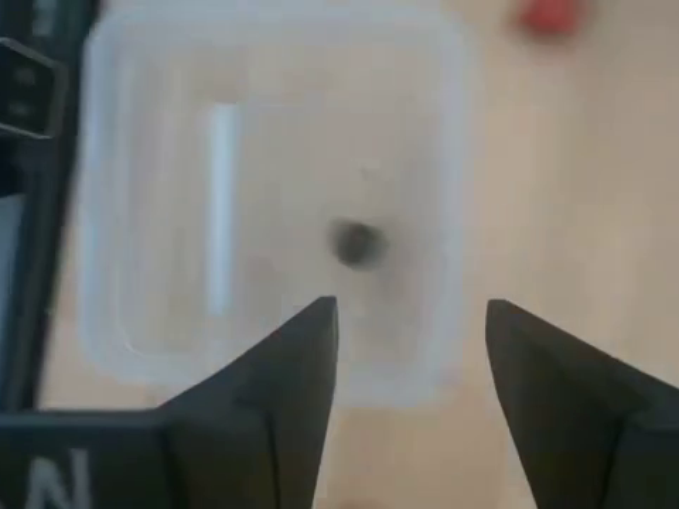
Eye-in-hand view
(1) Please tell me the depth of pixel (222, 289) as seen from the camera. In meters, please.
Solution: 0.274 m
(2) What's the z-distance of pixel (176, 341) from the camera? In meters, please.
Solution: 0.279 m
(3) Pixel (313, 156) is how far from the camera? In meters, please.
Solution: 0.267 m
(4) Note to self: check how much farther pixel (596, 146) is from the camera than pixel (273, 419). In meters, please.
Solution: 0.180 m
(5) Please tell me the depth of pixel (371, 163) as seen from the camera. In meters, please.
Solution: 0.262 m
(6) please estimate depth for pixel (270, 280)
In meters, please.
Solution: 0.270 m
